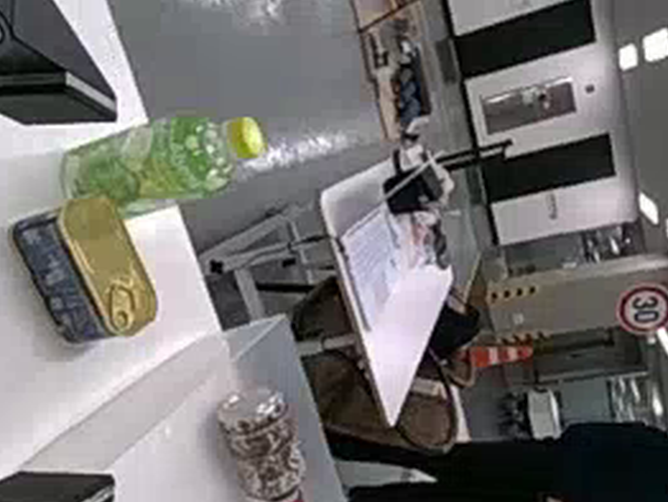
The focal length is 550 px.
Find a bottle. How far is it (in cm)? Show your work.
Position in the image: (164, 164)
Edge pixels: (64, 189), (264, 137)
Size in the image = √((264 - 64)² + (189 - 137)²) = 207 px
Actual size ≈ 15.7 cm
Distance from the camera = focal length · actual size / size in the image = 550 · 15.7 / 207 = 41.7 cm
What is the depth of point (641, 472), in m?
1.953
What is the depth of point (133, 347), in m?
0.456
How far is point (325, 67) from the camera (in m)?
3.681
